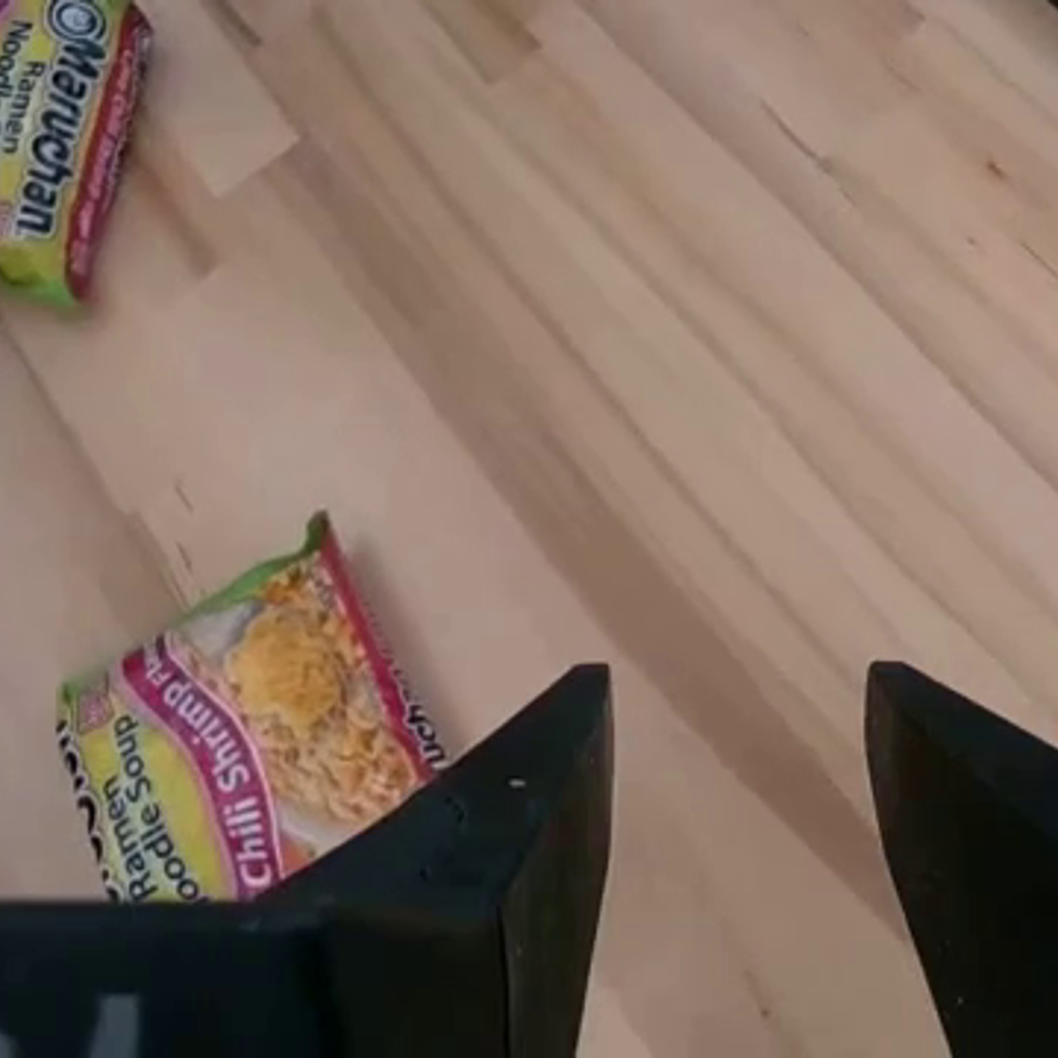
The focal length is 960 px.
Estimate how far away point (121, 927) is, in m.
0.034
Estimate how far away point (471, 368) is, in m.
0.344
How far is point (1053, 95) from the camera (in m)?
0.350
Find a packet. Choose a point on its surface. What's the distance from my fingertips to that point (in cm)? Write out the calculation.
Where the fingertips would meet: at (751, 702), depth ≈ 10.9 cm
Packet: at (245, 736), depth ≈ 27.8 cm
Ahead = object depth − fingertip depth = 27.8 − 10.9 = 16.9 cm
Right of the fingertips ≈ -13.1 cm
Down from the fingertips ≈ 3.9 cm
Distance = √(ahead² + right² + down²) = √(16.9² + (-13.1)² + 3.9²) = 21.7 cm
